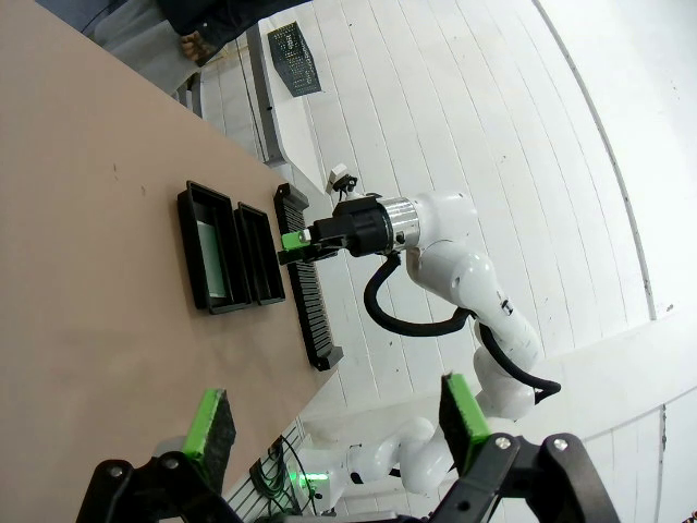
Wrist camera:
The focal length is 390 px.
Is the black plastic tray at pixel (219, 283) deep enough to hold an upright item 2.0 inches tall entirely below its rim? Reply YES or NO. NO
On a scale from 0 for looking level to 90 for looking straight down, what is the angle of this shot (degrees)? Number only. 9
